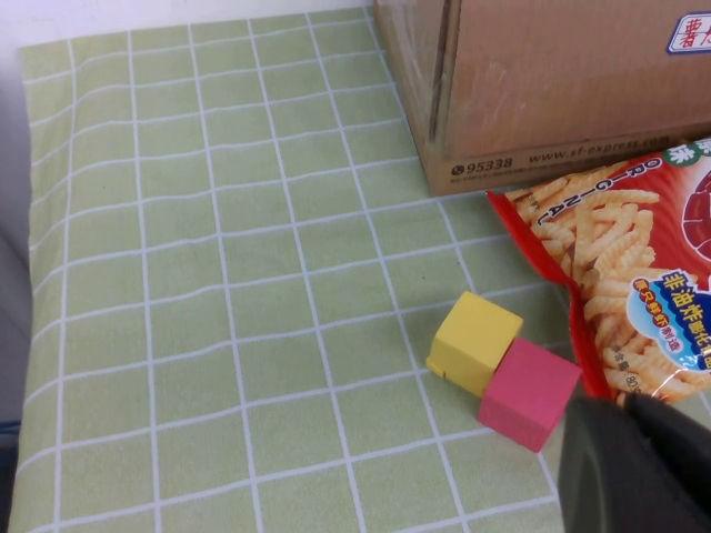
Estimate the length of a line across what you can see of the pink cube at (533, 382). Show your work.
Actual span ≈ 4.8 cm
Endpoints: (506, 435), (550, 353)
Apparent span = √((550 - 506)² + (435 - 353)²) = 93 px
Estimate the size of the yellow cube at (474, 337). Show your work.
Actual span ≈ 4.8 cm
Endpoints: (450, 380), (494, 304)
Apparent span = √((494 - 450)² + (380 - 304)²) = 88 px
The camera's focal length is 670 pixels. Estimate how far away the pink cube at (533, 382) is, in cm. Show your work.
Depth = focal length · actual span / apparent span = 670 · 4.8 / 93 = 34.6 cm
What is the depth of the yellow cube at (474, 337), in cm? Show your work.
Depth = focal length · actual span / apparent span = 670 · 4.8 / 88 = 36.5 cm
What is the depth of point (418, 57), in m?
0.396
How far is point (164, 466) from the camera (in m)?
0.344
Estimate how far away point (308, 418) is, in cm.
35.7
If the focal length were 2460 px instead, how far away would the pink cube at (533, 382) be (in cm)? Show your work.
Depth = focal length · actual span / apparent span = 2460 · 4.8 / 93 = 127.0 cm
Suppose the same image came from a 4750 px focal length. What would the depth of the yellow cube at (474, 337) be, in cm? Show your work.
Depth = focal length · actual span / apparent span = 4750 · 4.8 / 88 = 259.1 cm
